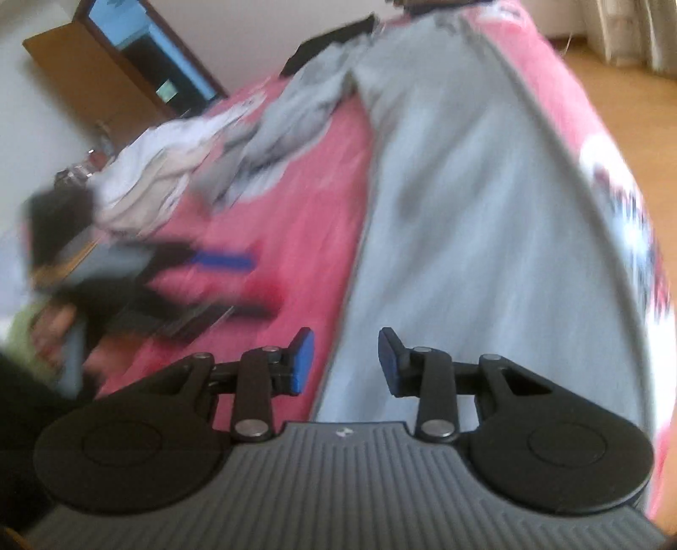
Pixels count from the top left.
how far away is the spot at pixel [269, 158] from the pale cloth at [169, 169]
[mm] 386 mm
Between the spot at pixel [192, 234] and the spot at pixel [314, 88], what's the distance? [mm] 306 mm
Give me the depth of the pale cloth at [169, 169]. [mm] 644 mm
